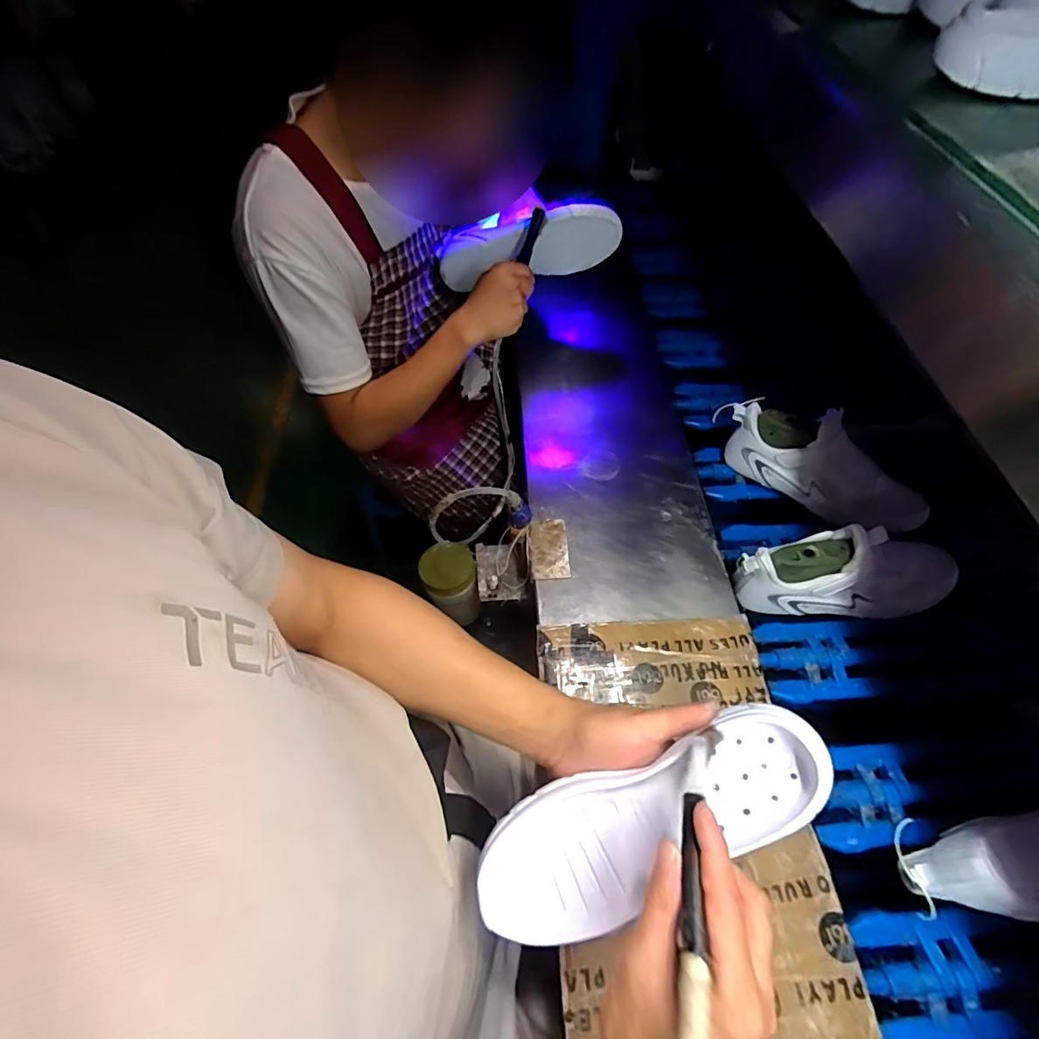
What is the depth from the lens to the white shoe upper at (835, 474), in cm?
66.2
